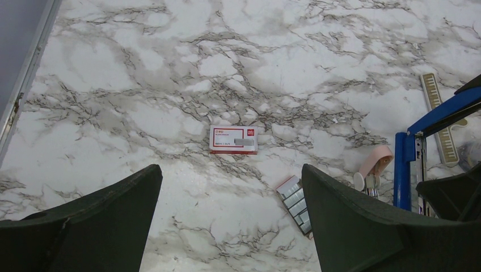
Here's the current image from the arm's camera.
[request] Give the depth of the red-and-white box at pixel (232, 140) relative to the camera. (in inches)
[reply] It's 13.6 in away.
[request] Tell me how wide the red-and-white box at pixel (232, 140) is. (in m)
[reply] 0.040 m, roughly.
